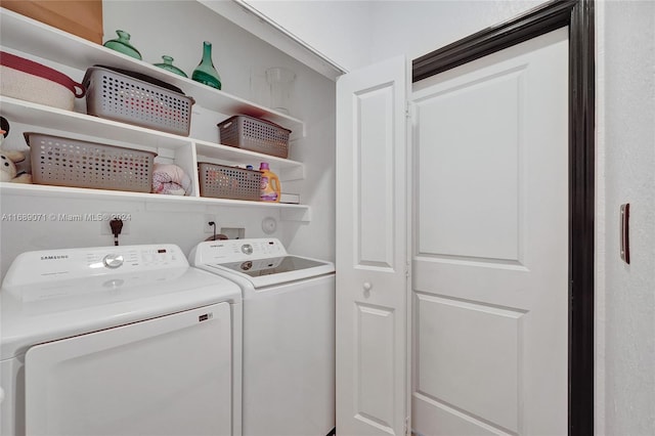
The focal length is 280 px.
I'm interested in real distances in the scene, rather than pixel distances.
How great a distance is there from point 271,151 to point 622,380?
1844 mm

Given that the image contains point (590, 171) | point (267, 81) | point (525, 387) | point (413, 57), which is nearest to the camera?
point (590, 171)

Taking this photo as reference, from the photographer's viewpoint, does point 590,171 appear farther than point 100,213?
No

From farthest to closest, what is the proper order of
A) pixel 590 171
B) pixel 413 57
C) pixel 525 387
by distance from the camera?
pixel 413 57
pixel 525 387
pixel 590 171

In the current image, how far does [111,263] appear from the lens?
1.31 m

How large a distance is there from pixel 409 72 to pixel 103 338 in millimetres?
1606

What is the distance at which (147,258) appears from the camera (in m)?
1.42

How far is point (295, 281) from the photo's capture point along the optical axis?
56.1 inches

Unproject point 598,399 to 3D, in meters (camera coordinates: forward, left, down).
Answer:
(0.94, -0.92, 0.62)

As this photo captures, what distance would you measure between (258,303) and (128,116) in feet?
3.42

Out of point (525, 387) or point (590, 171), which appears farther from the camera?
point (525, 387)

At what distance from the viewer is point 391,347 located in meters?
1.40

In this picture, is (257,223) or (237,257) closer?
(237,257)

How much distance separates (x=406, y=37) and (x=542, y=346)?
1730mm

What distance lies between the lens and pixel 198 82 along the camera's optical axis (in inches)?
61.8

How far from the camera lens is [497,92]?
52.6 inches

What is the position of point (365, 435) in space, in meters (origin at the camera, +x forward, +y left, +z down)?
(1.46, -0.20, 1.14)

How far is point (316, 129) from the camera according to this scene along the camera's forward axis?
203 centimetres

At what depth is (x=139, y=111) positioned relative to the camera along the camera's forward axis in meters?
1.31

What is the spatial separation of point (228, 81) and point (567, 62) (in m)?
1.90

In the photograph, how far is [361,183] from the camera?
149cm

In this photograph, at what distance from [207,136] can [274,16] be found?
986 millimetres

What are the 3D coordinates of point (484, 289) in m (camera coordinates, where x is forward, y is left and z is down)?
(1.38, -0.78, 0.35)
